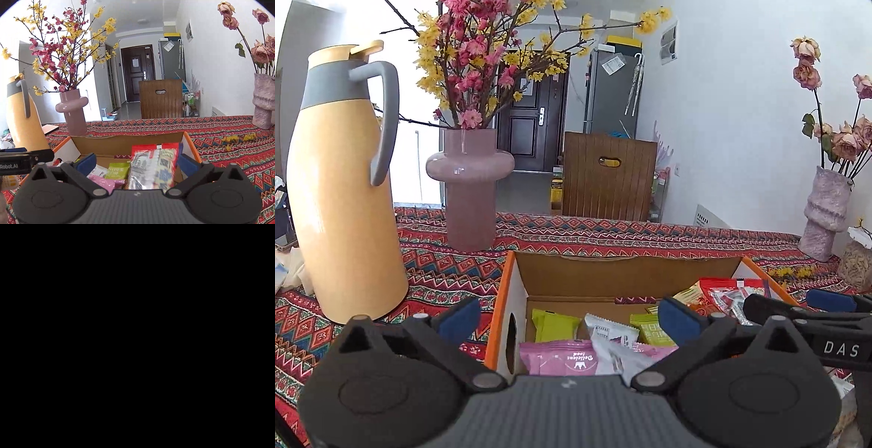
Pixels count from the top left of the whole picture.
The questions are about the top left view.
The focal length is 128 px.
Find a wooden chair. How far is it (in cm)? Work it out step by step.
Location: (160, 98)
Edges: (140, 100), (182, 98)
Size in pixels = sqrt((182 - 140)**2 + (100 - 98)**2) = 42 px
True size ~ 38.1 cm
Distance = focal length * true size / size in pixels = 128 * 38.1 / 42 = 116.1 cm
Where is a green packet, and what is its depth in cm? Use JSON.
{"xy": [118, 169], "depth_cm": 26.5}
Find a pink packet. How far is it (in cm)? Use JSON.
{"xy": [105, 182], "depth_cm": 19.8}
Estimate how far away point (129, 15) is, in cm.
245.9
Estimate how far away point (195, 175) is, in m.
0.070
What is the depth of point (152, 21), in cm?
284.3
